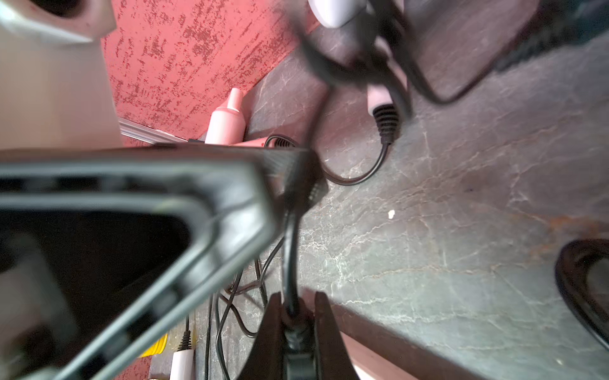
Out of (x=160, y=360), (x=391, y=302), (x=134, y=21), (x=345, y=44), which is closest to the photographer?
(x=391, y=302)

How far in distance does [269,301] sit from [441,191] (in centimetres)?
14.7

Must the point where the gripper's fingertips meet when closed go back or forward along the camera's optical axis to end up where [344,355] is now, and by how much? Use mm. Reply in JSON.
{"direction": "back", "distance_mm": 33}

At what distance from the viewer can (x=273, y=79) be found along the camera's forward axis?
1.286ft

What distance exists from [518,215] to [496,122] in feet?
0.197

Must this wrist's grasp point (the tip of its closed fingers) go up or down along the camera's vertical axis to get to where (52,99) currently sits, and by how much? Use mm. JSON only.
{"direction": "up", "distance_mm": 80}

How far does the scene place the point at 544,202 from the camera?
0.124 m

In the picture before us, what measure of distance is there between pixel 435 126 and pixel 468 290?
0.115m

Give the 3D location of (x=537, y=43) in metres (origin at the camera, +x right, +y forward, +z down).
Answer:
(0.138, 0.124, -0.077)

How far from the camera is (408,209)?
6.98 inches

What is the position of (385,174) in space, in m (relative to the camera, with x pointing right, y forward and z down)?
(0.078, 0.198, -0.010)

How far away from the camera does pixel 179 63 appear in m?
0.436

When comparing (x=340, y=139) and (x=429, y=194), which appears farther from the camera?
(x=340, y=139)

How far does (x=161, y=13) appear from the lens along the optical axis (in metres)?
0.344

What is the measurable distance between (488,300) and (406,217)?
0.068 m

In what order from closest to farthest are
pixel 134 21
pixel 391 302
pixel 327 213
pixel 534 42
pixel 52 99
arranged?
1. pixel 52 99
2. pixel 534 42
3. pixel 391 302
4. pixel 327 213
5. pixel 134 21

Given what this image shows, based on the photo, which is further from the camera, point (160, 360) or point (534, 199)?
point (160, 360)

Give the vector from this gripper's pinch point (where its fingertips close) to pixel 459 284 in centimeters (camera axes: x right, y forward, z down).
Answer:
(10.6, 4.8, 1.1)

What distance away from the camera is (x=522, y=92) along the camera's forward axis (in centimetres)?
14.0

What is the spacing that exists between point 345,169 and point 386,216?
66 mm

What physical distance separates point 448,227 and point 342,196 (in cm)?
9.8

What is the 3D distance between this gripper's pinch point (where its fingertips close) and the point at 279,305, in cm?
1.6

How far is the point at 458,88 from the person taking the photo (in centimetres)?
16.9

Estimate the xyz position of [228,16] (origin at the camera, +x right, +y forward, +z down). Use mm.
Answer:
(-116, 345, -256)

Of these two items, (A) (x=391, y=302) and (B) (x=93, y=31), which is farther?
(A) (x=391, y=302)

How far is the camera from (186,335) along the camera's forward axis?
398mm

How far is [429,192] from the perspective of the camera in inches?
6.62
